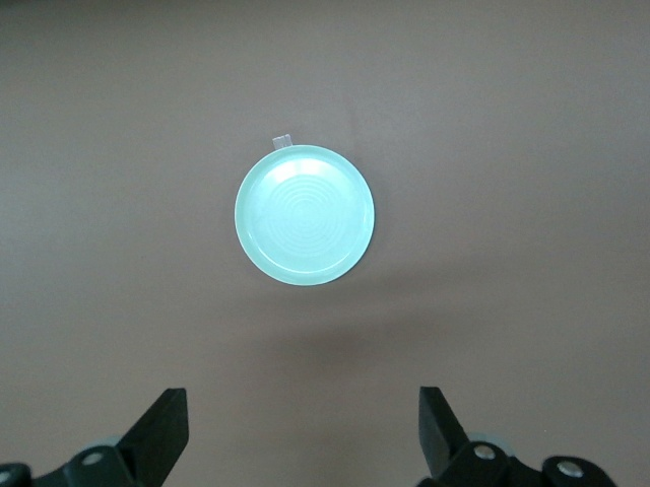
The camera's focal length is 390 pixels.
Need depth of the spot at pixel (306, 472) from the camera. Around 58.7 cm
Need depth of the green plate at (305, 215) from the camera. Around 52.6 cm
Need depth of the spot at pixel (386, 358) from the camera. Around 55.6 cm
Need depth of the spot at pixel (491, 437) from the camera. Around 55.9 cm
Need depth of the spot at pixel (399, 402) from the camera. Around 56.3 cm
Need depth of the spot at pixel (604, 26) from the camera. Around 47.7 cm
